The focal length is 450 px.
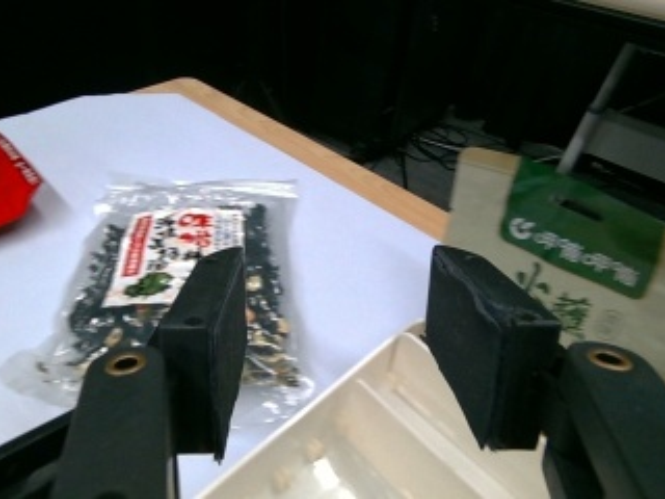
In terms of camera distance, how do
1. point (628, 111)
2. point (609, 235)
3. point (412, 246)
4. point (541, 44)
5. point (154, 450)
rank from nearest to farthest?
point (154, 450) → point (609, 235) → point (412, 246) → point (628, 111) → point (541, 44)

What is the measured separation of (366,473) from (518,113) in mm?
2008

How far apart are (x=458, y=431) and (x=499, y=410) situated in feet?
0.725

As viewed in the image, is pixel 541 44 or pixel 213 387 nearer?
pixel 213 387

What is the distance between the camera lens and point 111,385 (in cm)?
6.1

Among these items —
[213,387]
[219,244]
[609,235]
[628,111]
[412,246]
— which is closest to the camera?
[213,387]

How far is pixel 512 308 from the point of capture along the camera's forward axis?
0.076 meters

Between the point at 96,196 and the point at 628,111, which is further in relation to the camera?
the point at 628,111

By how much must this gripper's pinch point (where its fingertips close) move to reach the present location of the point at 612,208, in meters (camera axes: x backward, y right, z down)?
(-0.096, 0.123, -0.025)

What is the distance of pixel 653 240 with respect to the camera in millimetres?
199

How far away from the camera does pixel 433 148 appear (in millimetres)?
1948

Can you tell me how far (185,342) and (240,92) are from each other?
66.10 inches

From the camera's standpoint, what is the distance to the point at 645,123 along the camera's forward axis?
1427 millimetres

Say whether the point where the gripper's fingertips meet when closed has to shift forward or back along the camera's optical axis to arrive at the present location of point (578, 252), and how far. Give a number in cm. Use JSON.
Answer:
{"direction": "forward", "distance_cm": 11.5}

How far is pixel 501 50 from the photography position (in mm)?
1891

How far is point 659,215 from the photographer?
1720 mm

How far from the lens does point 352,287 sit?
0.388 metres

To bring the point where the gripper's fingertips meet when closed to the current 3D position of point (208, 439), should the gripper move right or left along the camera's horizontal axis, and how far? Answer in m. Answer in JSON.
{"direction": "left", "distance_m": 0.021}

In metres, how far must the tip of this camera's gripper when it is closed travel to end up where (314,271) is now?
0.286

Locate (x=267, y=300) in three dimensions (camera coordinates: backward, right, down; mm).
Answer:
(-337, -49, 38)

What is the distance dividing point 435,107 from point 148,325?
187.9 centimetres

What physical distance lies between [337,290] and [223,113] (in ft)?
1.228

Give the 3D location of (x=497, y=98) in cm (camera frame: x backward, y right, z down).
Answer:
(-200.0, 70.8, -65.0)

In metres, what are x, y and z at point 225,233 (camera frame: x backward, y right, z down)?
(-0.385, -0.093, -0.013)

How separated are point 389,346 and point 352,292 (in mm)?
104

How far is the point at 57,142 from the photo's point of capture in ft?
1.653

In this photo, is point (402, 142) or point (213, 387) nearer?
point (213, 387)
